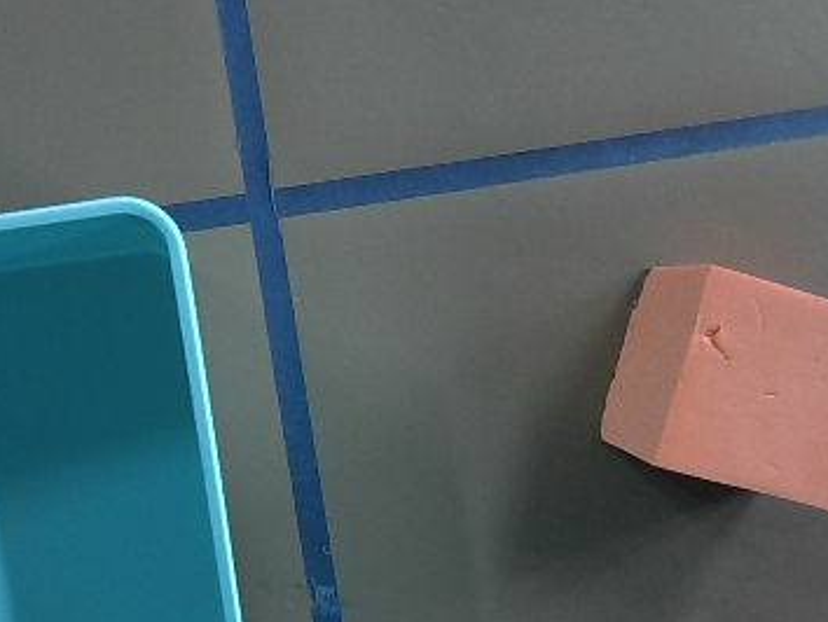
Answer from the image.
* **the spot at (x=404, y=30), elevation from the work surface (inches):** 0.0
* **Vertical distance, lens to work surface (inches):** 14.4
